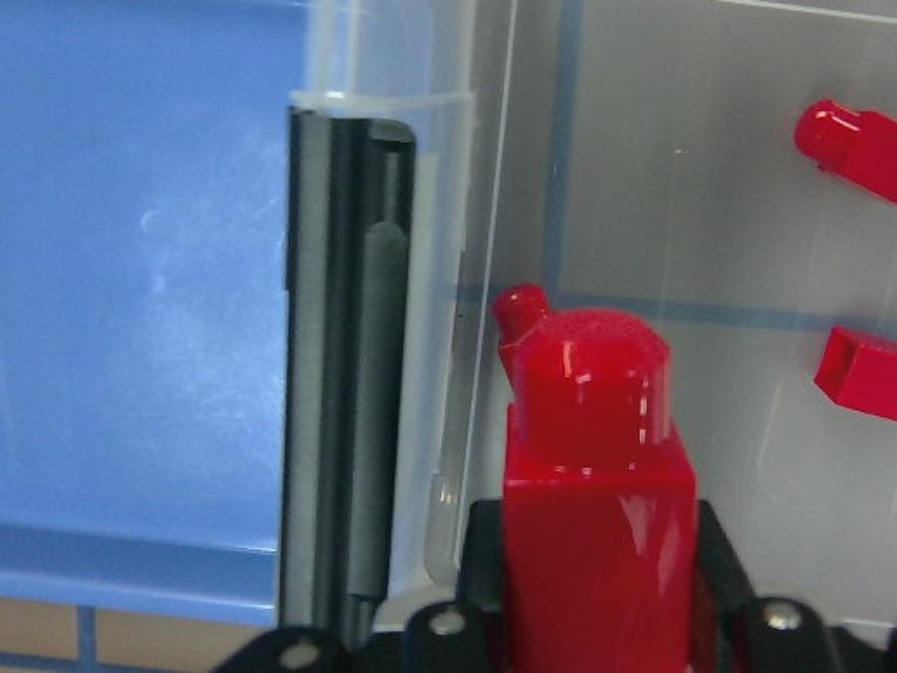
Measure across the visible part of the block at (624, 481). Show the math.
True size ≈ 3.0 cm
Opposite edges: (503, 485), (696, 480)
Size in the image = √((696 − 503)² + (485 − 480)²) = 193 px
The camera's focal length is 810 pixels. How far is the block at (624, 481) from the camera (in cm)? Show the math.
Depth = focal length × true size / size in the image = 810 × 3.0 / 193 = 12.6 cm
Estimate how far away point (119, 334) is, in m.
0.406
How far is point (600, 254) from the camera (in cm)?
39.4
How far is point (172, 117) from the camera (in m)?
0.385
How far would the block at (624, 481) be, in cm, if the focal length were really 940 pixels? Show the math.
Depth = focal length × true size / size in the image = 940 × 3.0 / 193 = 14.6 cm
